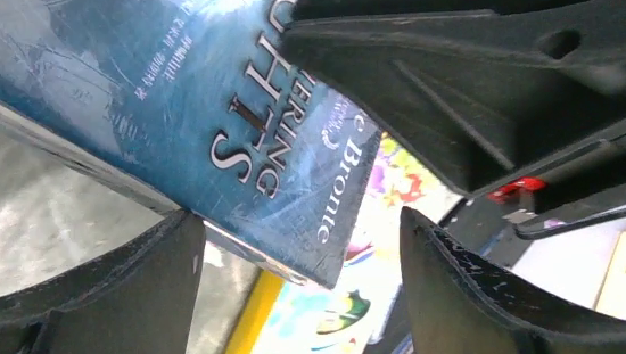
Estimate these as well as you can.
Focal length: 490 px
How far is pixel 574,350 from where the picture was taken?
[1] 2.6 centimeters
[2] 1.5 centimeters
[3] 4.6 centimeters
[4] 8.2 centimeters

3

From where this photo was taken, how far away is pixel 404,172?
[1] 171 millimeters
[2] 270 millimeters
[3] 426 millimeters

2

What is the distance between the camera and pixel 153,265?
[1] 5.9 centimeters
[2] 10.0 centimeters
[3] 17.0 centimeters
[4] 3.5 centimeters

2

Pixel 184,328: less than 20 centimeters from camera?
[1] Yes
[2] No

1

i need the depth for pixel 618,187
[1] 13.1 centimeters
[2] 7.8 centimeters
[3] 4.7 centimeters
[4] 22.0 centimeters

1

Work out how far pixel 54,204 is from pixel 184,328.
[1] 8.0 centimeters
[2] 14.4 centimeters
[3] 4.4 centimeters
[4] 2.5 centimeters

1

